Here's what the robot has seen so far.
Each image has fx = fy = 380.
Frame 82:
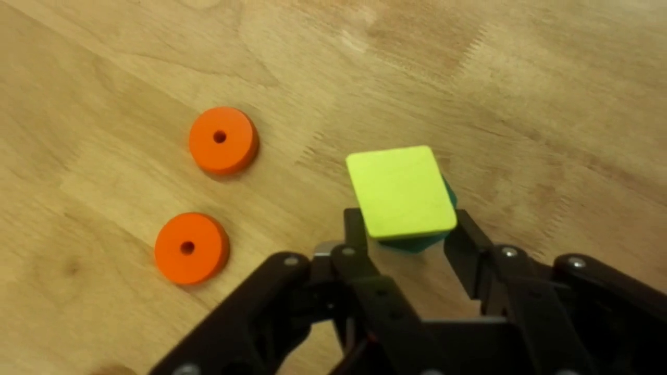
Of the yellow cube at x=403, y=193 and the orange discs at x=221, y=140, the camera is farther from the orange discs.
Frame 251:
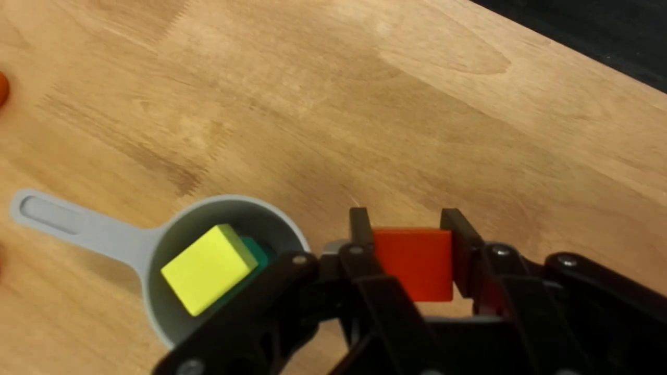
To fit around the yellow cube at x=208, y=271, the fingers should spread 2.9 cm.
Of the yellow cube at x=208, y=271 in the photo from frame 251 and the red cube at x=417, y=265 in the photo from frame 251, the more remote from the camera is the yellow cube.
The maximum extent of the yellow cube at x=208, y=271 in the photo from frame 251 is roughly 4.1 cm.
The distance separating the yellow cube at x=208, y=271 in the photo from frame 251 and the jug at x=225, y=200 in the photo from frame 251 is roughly 3.6 cm.
